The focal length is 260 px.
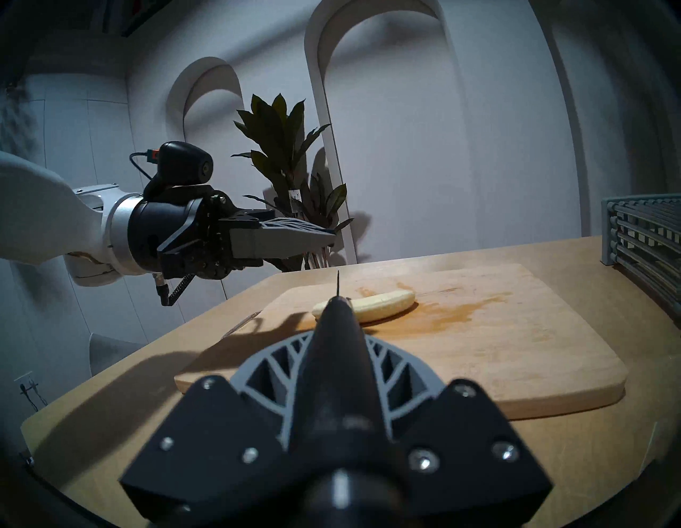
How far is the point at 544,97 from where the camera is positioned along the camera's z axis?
103.4 cm

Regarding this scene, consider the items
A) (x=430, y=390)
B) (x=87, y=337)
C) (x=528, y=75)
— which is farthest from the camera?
(x=87, y=337)

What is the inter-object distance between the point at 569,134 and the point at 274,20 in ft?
5.910

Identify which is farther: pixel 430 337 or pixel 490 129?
pixel 490 129

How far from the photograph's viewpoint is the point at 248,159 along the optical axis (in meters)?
1.871

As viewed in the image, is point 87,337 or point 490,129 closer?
point 490,129

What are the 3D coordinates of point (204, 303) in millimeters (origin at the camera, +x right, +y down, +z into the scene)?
(-1160, 341, 2194)

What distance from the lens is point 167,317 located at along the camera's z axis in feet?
7.121

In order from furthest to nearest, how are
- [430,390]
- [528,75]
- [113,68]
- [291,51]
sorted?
1. [113,68]
2. [291,51]
3. [528,75]
4. [430,390]

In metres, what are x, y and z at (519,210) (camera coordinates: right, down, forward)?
(0.928, -0.274, 1.221)

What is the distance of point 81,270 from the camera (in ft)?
0.715

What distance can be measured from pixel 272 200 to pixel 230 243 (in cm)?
159.2

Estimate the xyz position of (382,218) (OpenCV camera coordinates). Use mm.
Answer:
(297, -293, 1668)

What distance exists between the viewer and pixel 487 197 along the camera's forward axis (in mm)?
1264

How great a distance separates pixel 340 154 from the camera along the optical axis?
5.418 ft

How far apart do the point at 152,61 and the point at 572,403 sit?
117.44 inches

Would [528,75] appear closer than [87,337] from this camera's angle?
Yes

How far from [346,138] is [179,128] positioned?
147.2cm

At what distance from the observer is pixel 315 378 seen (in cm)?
7.5

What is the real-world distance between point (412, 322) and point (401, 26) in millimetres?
1839

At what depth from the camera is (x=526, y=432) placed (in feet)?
0.399

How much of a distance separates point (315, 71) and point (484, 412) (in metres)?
1.870

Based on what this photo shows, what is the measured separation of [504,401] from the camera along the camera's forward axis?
13.0 centimetres
